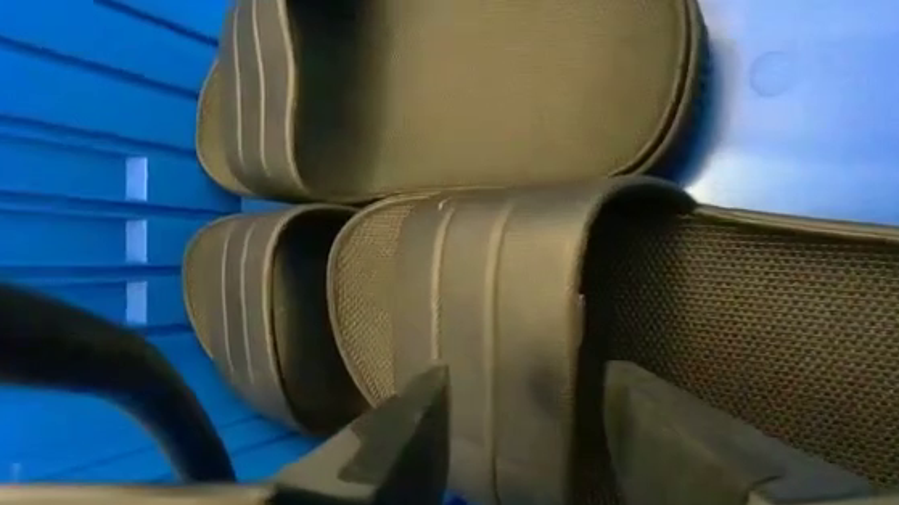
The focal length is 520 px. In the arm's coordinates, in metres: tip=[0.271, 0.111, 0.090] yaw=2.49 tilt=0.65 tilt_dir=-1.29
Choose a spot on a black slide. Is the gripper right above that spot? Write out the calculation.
Black slide: pixel (512, 338)
Going straight down, the gripper lands at: (537, 383)
Gap right in the image ~ -0.007 m
Gap up in the image ~ 0.010 m
Image right, in the arm's axes = (cos(yaw), sin(yaw)) = (cos(2.49), sin(2.49)) = (-0.795, 0.606)
Image up, in the arm's axes = (-sin(yaw), cos(yaw)) = (-0.606, -0.795)
Move = gap right * image right + gap up * image up = -0.007 * (-0.795, 0.606) + 0.010 * (-0.606, -0.795) = (0.000, -0.012) m
Target = tip + move = (0.271, 0.111) + (0.000, -0.012) = (0.271, 0.099) m
Distance to move = sqrt(0.000**2 + (-0.012)**2) = 0.012 m
Lined up (within 0.02 m)? 0.012 < 0.02, so yes
